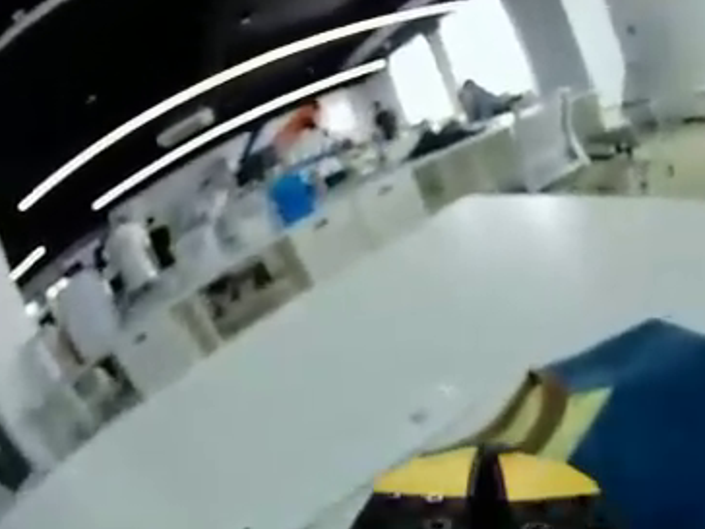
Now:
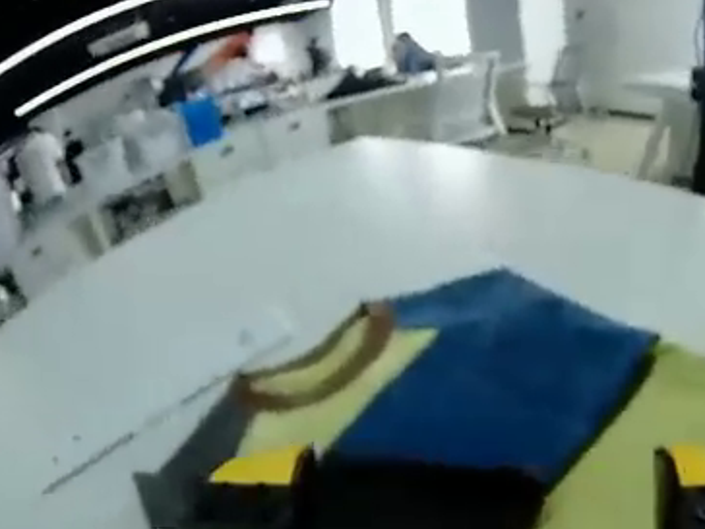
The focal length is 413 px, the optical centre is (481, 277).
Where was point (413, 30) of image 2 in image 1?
[474, 75]
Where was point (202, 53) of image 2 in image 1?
[270, 129]
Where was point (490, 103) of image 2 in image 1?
[571, 137]
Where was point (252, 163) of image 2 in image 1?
[349, 233]
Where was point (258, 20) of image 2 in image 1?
[320, 90]
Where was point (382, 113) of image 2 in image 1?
[467, 163]
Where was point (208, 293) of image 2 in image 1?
[358, 375]
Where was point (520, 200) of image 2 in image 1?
[646, 244]
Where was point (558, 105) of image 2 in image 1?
[634, 125]
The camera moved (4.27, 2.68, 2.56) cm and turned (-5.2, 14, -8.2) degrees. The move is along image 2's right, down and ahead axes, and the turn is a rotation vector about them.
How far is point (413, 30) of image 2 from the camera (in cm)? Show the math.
Match in image 1: (474, 75)
Lens distortion: too large to triangulate
Depth by eye ≈ 480.4 cm
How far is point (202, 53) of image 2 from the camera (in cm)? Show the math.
Match in image 1: (270, 129)
Lens distortion: too large to triangulate
Depth by eye ≈ 424.1 cm
